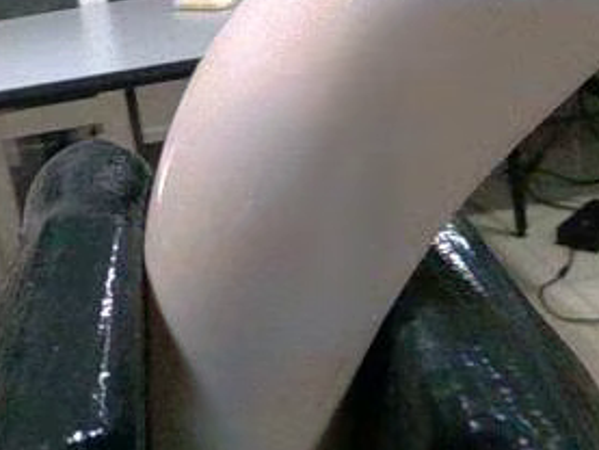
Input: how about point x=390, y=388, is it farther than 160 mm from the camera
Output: No.
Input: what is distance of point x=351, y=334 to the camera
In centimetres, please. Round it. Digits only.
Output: 7
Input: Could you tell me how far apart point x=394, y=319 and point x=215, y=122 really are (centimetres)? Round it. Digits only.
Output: 2
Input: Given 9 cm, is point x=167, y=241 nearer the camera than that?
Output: Yes.
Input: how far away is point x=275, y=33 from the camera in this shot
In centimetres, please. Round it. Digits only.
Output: 6
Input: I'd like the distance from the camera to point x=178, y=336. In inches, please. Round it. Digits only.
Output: 3
